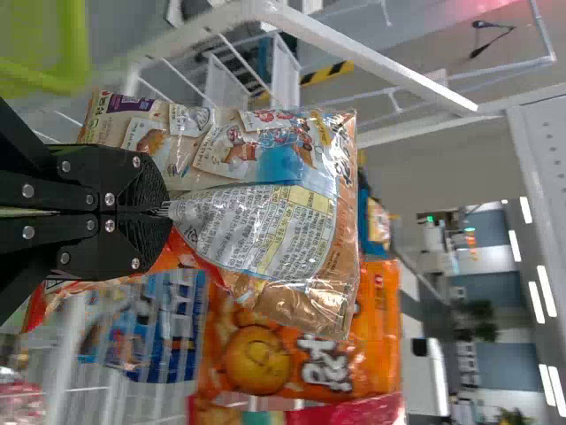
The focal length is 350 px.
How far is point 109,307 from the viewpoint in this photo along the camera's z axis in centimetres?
42.9

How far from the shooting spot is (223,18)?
1.016 feet

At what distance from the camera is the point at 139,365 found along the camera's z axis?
0.411m

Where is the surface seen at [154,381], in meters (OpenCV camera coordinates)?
(-0.157, 0.202, 0.409)

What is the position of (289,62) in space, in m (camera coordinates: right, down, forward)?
(0.015, -0.813, 1.905)

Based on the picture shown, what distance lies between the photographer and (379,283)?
394mm

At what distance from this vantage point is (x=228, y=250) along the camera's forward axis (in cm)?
17.7

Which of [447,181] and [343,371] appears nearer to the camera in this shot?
[343,371]

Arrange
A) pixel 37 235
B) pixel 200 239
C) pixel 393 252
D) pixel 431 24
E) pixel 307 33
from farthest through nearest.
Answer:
pixel 393 252 → pixel 431 24 → pixel 307 33 → pixel 200 239 → pixel 37 235

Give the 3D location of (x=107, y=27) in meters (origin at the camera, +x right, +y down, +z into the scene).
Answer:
(-0.768, -0.783, 1.477)

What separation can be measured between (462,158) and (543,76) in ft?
1.393

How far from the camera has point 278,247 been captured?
18.5 centimetres

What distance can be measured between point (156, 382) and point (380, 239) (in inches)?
48.48

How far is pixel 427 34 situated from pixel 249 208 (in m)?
1.936

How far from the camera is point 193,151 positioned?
0.189 m

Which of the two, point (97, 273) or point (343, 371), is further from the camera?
point (343, 371)

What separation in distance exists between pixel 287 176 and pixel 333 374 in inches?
10.17

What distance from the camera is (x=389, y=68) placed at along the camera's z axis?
35.6 cm

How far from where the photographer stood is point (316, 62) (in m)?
2.087

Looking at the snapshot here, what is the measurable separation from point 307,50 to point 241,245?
87.64 inches

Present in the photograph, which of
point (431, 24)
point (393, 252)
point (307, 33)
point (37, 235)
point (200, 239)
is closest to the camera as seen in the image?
point (37, 235)

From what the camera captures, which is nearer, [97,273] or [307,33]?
[97,273]

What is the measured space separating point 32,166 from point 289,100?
5.918ft
